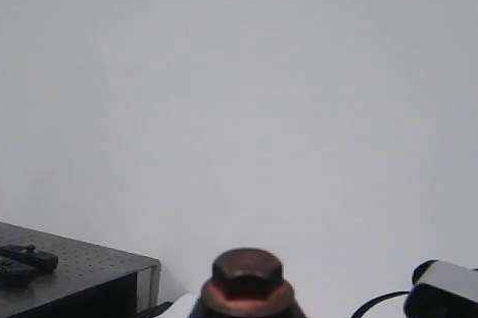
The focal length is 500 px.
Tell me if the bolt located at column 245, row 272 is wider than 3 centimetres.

No.

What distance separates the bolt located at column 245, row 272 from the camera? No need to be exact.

11 centimetres.

